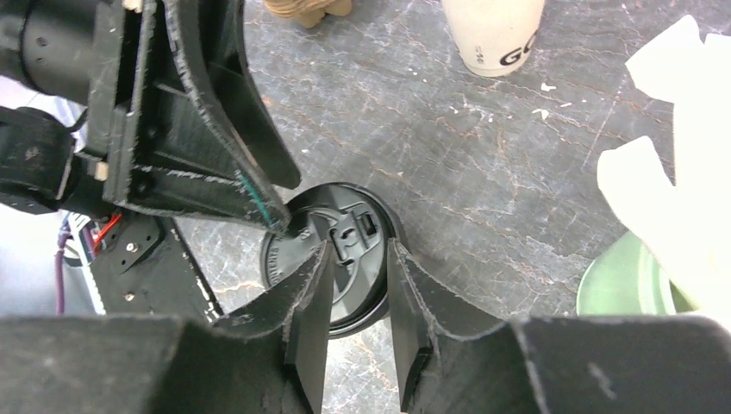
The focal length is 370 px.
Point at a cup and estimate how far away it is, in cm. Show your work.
Location: (493, 25)
Endpoints: (453, 38), (535, 38)
Apparent span = 535 − 453 = 82 px
Physical span ≈ 6.4 cm
Distance from the camera = focal length × physical span / apparent span = 370 × 6.4 / 82 = 28.9 cm
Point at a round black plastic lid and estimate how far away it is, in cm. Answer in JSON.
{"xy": [341, 215], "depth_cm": 20.8}
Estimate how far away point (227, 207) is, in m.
0.20
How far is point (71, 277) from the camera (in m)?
0.44
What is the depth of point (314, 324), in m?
0.09
